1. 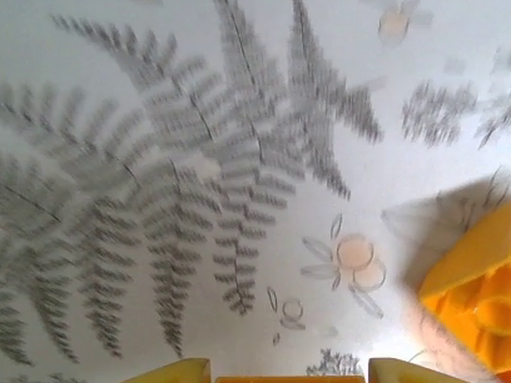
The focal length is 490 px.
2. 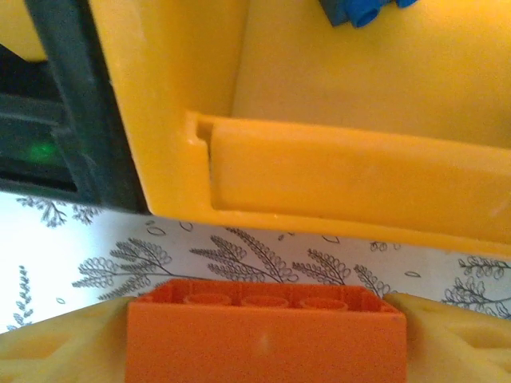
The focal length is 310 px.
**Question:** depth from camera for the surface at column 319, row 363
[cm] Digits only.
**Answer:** 6.9

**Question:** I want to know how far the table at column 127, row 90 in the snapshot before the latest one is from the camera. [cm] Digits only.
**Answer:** 14.2

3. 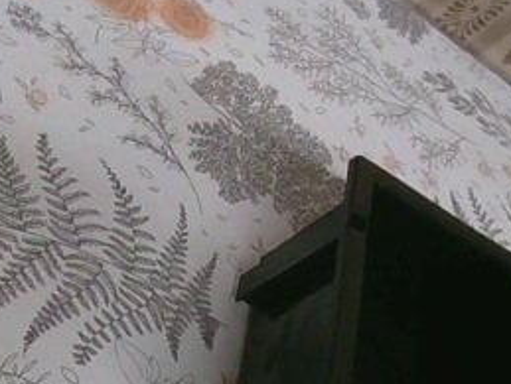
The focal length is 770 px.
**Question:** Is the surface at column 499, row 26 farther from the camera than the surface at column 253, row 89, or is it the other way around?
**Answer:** surface at column 499, row 26

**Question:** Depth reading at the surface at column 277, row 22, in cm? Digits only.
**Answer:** 47.7

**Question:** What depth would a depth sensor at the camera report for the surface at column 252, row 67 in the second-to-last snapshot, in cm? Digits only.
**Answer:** 10.4

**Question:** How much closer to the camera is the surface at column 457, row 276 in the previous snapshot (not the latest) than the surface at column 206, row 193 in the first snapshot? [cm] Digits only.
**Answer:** 4.2

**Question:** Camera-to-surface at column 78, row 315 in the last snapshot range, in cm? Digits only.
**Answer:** 30.2

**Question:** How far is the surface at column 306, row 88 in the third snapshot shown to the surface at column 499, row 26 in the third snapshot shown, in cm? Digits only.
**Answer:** 22.8

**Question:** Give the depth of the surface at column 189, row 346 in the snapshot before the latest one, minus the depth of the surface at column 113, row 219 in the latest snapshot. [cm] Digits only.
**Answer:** -26.6

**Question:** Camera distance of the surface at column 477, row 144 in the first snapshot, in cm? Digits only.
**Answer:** 14.1

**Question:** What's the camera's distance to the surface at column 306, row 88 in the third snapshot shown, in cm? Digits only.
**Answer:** 46.3

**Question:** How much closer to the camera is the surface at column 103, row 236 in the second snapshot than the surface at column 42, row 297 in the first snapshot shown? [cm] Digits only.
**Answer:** 3.7

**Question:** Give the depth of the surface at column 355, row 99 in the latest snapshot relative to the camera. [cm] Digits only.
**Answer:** 48.7

